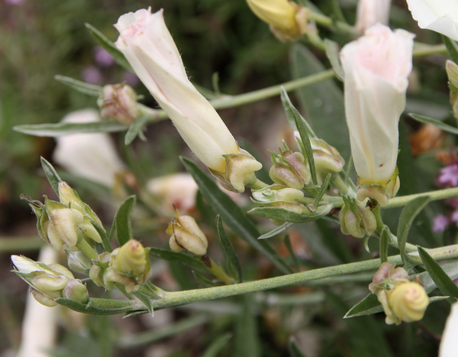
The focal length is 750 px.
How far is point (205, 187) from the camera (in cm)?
12.4
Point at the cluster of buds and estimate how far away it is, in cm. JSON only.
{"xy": [49, 281], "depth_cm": 9.7}
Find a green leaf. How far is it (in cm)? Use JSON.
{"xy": [232, 214], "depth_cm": 12.7}
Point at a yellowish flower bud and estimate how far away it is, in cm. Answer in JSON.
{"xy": [186, 235], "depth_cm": 11.0}
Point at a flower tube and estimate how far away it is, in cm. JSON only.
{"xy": [181, 96], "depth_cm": 9.8}
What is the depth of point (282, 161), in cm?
10.0
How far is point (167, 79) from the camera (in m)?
0.096
